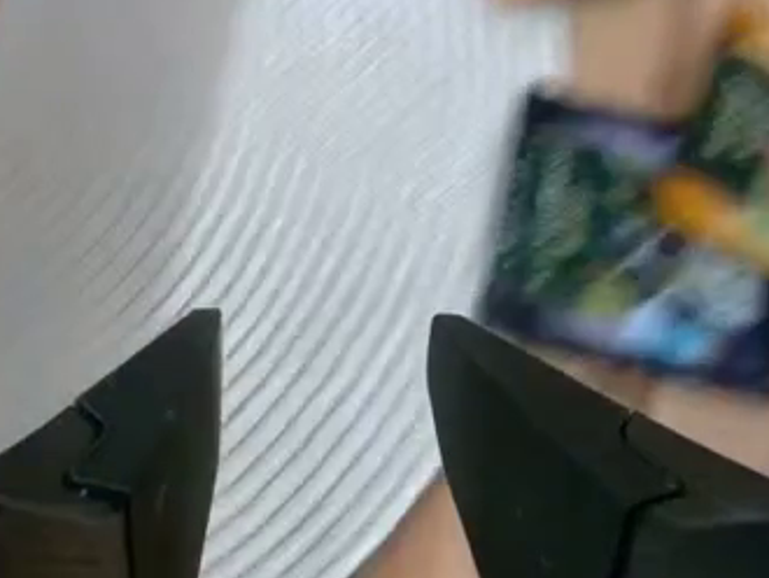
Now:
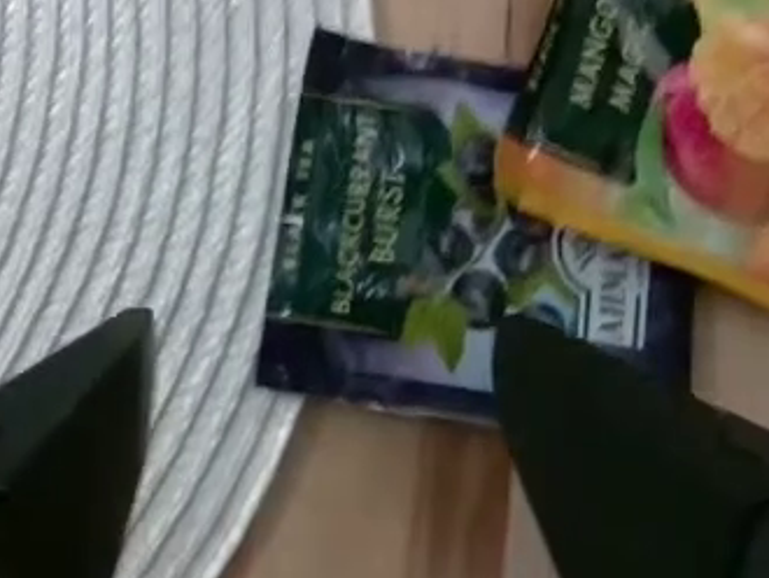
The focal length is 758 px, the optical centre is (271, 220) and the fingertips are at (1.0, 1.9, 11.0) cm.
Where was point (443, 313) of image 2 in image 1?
[609, 292]
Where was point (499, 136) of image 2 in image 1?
[656, 171]
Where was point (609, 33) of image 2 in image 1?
[743, 107]
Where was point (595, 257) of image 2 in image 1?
[719, 261]
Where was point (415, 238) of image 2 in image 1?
[593, 239]
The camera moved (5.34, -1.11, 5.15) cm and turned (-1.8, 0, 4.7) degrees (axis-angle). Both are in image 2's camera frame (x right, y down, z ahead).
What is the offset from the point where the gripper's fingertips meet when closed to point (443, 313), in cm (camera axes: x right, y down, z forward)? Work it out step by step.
Same point in image 1: (609, 292)
Lens distortion: small
Without the rotation = (609, 292) rotated by (1.8, 0, -4.7) degrees = (612, 240)
Parallax in x = 612 - 443 = 169 px
Pixels from centre = 612 - 271 = 341 px
Depth = (focal length × move right - pixels from centre × move ahead) / parallax = (758 × 5.34 - 341 × 5.15) / 169 = (4047.72 - 1756.15) / 169 = 2291.57 / 169 = 13.6 cm
Right of the camera = (x - centre x) × depth / focal length = (443 - 271) × 13.6 / 758 = 3.1 cm
Down from the camera = (y - centre y) × depth / focal length = (313 - 220) × 13.6 / 758 = 1.7 cm
Offset = (right, down, depth) - fingertips = (3.1, 1.7, 13.6) - (1.0, 1.9, 11.0) = (2.1, -0.2, 2.6) cm
Between the fingers? no
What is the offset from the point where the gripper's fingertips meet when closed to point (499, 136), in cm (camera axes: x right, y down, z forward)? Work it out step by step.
Same point in image 1: (656, 171)
Lens distortion: small
Without the rotation = (656, 171) rotated by (1.8, 0, -4.7) degrees = (651, 116)
Parallax in x = 651 - 499 = 152 px
Pixels from centre = 651 - 271 = 380 px
Depth = (focal length × move right - pixels from centre × move ahead) / parallax = (758 × 5.34 - 380 × 5.15) / 152 = (4047.72 - 1957) / 152 = 2090.72 / 152 = 13.8 cm
Right of the camera = (x - centre x) × depth / focal length = (499 - 271) × 13.8 / 758 = 4.2 cm
Down from the camera = (y - centre y) × depth / focal length = (136 - 220) × 13.8 / 758 = -1.5 cm
Offset = (right, down, depth) - fingertips = (4.2, -1.5, 13.8) - (1.0, 1.9, 11.0) = (3.2, -3.4, 2.8) cm
Between the fingers? no
